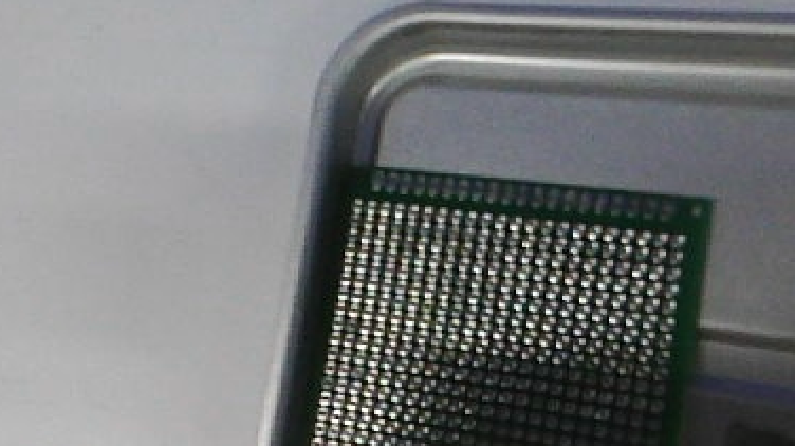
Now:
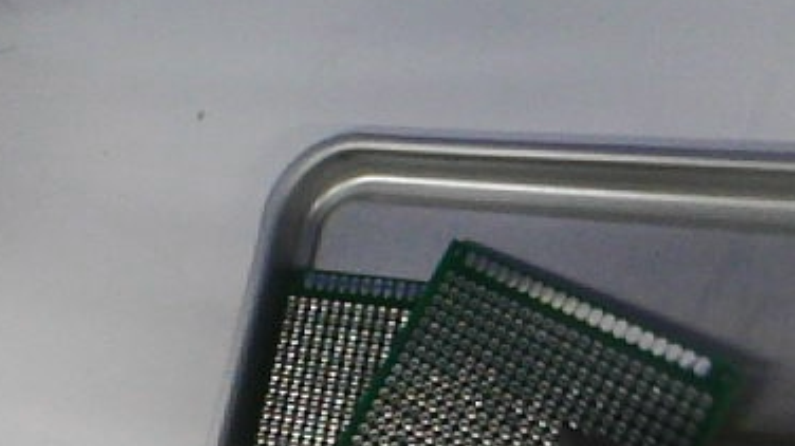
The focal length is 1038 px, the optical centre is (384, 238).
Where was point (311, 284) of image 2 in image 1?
[380, 185]
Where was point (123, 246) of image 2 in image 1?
[137, 142]
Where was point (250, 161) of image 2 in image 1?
[287, 36]
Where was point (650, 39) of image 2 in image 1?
out of view
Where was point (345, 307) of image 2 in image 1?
[425, 213]
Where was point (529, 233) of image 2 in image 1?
[648, 120]
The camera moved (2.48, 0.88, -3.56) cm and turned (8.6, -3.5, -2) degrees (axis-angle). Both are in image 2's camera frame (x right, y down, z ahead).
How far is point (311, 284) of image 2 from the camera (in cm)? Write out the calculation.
Match in image 1: (380, 185)
Lens distortion: small
With the camera's turn undone = (380, 185) rotated by (-8.6, 3.5, 2) degrees = (443, 342)
Parallax in x = 443 − 311 = 132 px
Pixels from centre = 443 − 384 = 59 px
Depth = (focal length × move right − pixels from centre × move ahead) ÷ parallax = (1038 × 2.48 − 59 × (-3.56)) ÷ 132 = (2574.24 − (-210.04)) ÷ 132 = 2784.28 ÷ 132 = 21.1 cm
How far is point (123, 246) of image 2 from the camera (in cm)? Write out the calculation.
Match in image 1: (137, 142)
Lens distortion: small
With the camera's turn undone = (137, 142) rotated by (-8.6, 3.5, 2) degrees = (205, 291)
Parallax in x = 205 − 123 = 82 px
Pixels from centre = 205 − 384 = -179 px
Depth = (focal length × move right − pixels from centre × move ahead) ÷ parallax = (1038 × 2.48 − (-179) × (-3.56)) ÷ 82 = (2574.24 − 637.24) ÷ 82 = 1937 ÷ 82 = 23.6 cm
